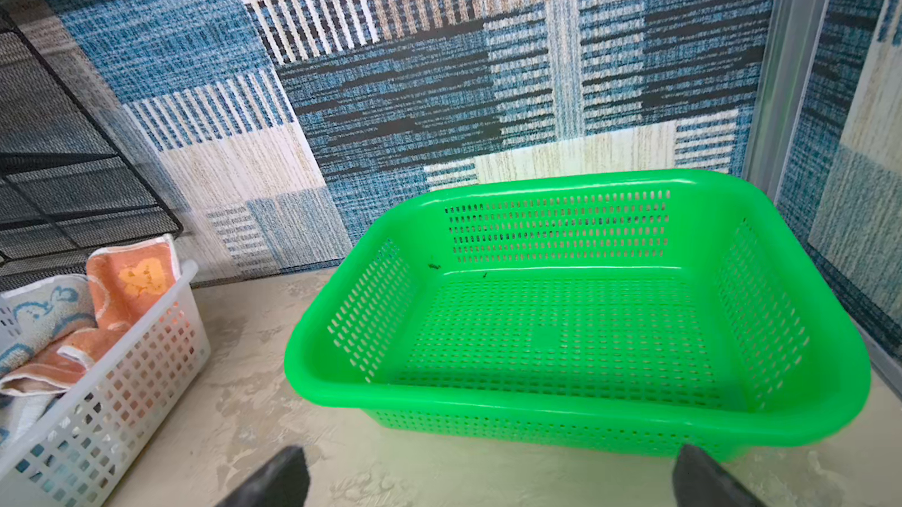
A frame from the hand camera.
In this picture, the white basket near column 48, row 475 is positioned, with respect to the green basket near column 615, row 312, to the left.
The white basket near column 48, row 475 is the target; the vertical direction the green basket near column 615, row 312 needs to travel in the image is down.
